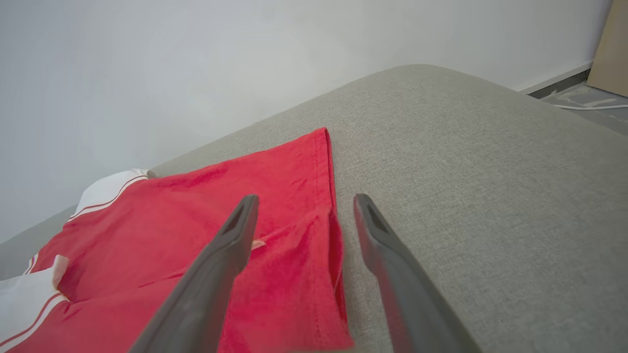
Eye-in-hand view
**From the camera's viewpoint, is the spot at <519, 87> closer in than the spot at <241, 238>? Return a boolean.**
false

**Which sits in front relative to the camera, the spot at <297, 47> or the spot at <521, 290>?**
Going with the spot at <521, 290>.

**How much farther away does the spot at <123, 52> sit than the spot at <271, 340>?**
That's about 30.0 cm.

